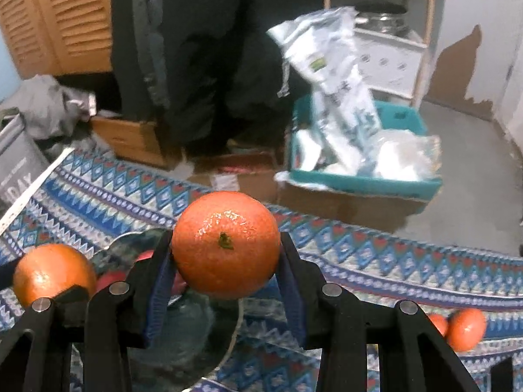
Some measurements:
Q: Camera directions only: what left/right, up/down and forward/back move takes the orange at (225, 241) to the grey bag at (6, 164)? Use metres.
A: left 0.551 / up 0.042 / forward 0.421
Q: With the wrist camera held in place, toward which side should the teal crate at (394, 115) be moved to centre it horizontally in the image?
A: left
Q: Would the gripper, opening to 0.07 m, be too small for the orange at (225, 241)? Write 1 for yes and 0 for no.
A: 0
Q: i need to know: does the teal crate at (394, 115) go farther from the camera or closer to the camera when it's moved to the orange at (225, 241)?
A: closer
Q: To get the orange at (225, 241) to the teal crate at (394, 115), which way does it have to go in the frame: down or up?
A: up
